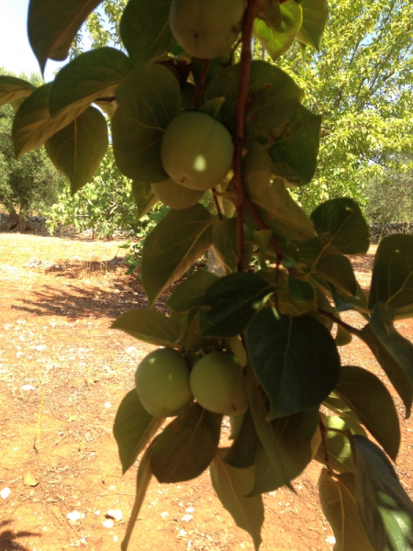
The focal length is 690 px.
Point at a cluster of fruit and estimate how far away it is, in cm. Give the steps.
Position in the image: (188, 384)
Edge pixels: (135, 380), (245, 387)
Span in the image = √((245 - 135)² + (387 - 380)²) = 110 px
Real span ≈ 8.5 cm
Depth = focal length · real span / span in the image = 690 · 8.5 / 110 = 53.3 cm
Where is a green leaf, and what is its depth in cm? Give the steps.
Position in the image: (144, 120)
Edge pixels: (135, 179), (153, 63)
Span in the image = √((153 - 135)² + (179 - 63)²) = 117 px
Real span ≈ 8.4 cm
Depth = focal length · real span / span in the image = 690 · 8.4 / 117 = 49.5 cm
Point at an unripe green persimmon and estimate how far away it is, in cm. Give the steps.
Position in the image: (196, 151)
Edge pixels: (184, 112), (209, 188)
Span in the image = √((209 - 184)² + (188 - 112)²) = 80 px
Real span ≈ 5.8 cm
Depth = focal length · real span / span in the image = 690 · 5.8 / 80 = 50.0 cm
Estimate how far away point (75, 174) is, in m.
0.684
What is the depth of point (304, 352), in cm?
46.5
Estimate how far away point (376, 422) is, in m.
0.527
